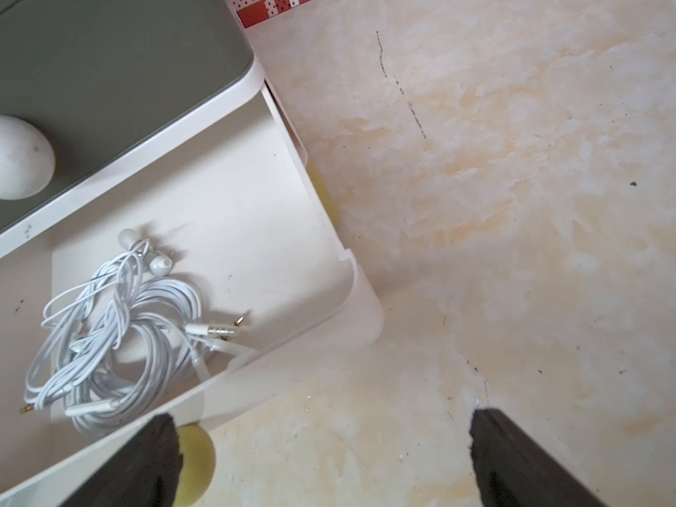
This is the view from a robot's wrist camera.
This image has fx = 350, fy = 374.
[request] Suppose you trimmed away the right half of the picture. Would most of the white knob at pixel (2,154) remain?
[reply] Yes
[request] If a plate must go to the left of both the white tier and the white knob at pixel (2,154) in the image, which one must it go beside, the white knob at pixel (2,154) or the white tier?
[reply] The white knob
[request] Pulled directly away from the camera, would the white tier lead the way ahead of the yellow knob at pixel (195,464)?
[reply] Yes
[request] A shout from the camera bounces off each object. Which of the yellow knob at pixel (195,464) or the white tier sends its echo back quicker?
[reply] The yellow knob
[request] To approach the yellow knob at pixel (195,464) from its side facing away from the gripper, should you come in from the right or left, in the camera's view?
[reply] Left
